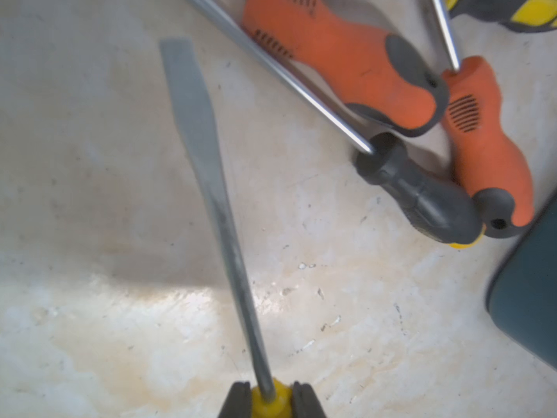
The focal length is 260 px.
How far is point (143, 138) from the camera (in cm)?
9.0
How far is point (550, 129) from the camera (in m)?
0.169
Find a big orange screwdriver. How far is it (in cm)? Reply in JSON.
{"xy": [492, 172], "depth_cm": 12.7}
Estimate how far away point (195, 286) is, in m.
0.117
